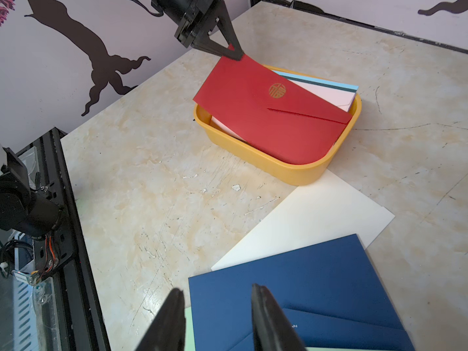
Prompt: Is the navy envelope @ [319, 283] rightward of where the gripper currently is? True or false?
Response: True.

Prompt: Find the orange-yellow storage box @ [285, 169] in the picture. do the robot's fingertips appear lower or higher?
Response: Lower.

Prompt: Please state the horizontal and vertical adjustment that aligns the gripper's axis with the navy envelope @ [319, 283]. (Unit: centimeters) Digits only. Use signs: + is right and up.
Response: 11.9, -13.9

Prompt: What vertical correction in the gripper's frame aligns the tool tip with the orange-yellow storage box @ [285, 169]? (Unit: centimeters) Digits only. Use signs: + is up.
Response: -4.0

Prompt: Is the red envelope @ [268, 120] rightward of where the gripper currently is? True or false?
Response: True.

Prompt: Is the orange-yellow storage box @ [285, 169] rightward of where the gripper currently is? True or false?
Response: True.

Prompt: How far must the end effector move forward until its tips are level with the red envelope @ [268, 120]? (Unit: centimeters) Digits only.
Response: 28.3

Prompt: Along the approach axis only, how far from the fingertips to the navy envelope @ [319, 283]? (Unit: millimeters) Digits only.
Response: 118

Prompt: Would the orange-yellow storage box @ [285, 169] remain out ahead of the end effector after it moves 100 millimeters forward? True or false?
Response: True.

